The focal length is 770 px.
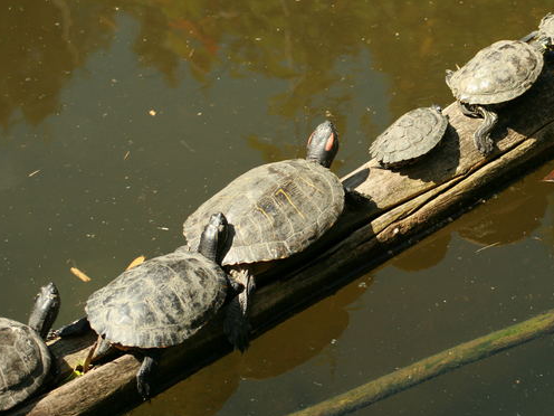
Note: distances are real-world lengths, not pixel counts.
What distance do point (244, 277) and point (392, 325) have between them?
101 cm

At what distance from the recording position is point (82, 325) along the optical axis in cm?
423

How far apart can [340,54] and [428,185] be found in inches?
78.5

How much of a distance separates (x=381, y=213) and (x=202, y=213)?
1116 mm

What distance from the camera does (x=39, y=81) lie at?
253 inches

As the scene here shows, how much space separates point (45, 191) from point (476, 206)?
3040mm

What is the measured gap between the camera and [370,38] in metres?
6.55

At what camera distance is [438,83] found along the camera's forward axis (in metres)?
6.12

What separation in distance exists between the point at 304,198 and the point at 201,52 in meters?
2.63

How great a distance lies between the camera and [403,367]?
4439 mm

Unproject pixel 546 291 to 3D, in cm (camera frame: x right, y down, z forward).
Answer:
(168, 52, 472)

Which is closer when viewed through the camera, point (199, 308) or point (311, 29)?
point (199, 308)

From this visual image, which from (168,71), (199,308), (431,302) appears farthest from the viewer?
(168,71)

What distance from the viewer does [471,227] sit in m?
5.17

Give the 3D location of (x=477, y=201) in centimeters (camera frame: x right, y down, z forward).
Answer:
(138, -4, 525)

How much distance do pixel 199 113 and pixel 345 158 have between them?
4.10ft

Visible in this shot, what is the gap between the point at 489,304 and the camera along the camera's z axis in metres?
4.70

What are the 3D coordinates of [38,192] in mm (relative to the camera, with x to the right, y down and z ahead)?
(-1685, -108, 5596)

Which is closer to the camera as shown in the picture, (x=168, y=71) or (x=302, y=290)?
(x=302, y=290)

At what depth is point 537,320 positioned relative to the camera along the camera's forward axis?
4.52 m

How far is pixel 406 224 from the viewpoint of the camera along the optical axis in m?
4.84

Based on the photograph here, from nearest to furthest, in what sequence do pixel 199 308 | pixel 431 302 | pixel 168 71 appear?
pixel 199 308 < pixel 431 302 < pixel 168 71

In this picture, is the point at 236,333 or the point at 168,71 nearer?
the point at 236,333
